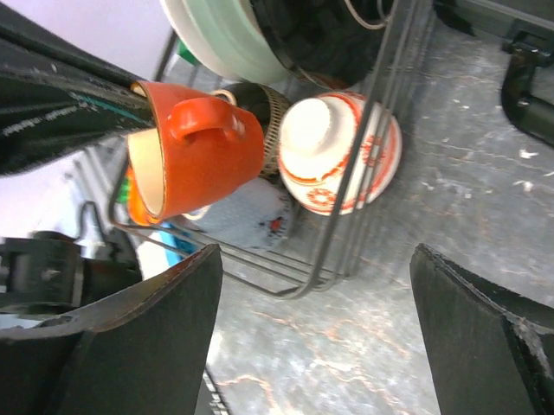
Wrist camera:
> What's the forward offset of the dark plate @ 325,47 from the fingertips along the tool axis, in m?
0.190 meters.
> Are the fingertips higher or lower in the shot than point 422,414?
Higher.
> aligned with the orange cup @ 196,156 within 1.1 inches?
No.
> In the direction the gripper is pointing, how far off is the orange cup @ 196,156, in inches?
1.4 inches.
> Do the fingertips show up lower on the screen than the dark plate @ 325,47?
Yes.
